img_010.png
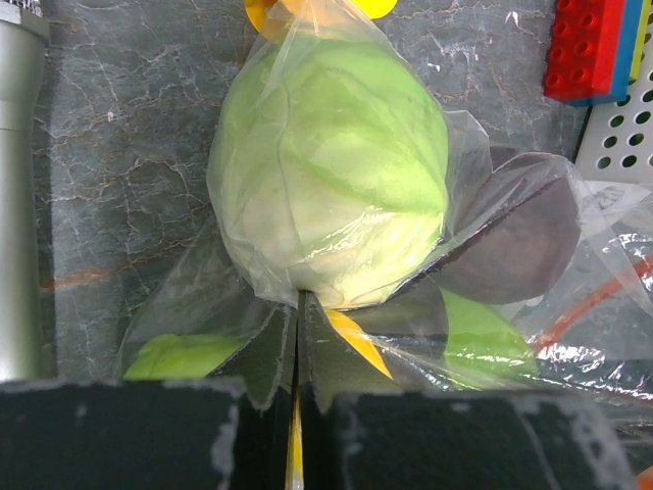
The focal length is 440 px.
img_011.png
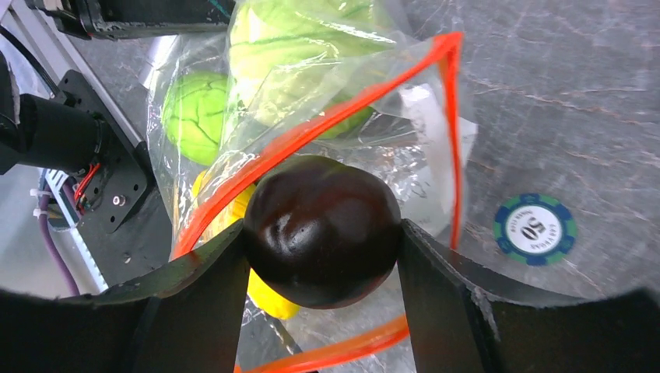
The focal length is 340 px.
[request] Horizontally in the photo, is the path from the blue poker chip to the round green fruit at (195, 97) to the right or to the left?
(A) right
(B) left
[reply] (B)
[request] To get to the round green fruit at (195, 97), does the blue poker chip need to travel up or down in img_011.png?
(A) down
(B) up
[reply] (B)
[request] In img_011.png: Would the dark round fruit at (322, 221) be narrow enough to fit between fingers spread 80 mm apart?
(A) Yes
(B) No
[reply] (A)
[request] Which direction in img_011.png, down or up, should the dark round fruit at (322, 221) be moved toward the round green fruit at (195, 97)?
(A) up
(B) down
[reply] (A)
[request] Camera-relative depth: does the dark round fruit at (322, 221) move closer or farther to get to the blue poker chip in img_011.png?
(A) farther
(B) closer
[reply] (A)
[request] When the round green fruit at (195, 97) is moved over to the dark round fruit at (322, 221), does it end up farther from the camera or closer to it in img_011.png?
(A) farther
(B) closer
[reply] (B)
